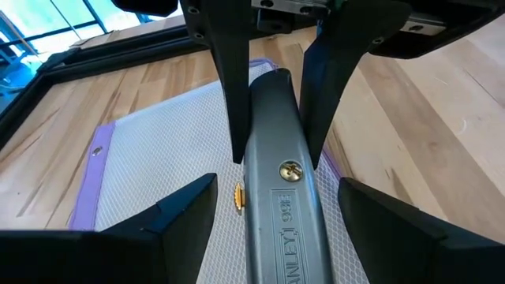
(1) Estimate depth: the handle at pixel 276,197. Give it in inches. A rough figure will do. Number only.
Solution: 4
